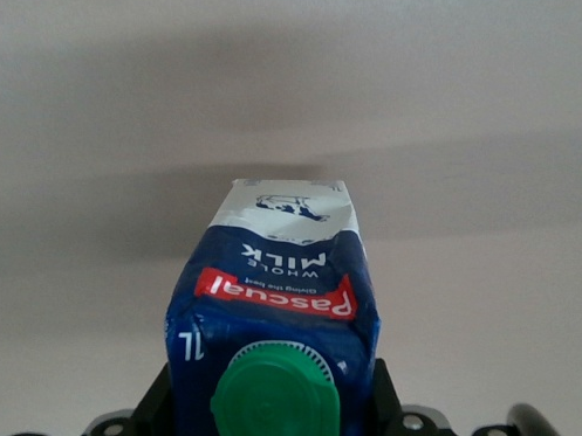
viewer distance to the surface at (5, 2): 321mm
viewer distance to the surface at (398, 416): 115mm
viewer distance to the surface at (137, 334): 440mm
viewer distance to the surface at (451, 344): 432mm
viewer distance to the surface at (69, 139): 361mm
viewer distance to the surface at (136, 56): 333mm
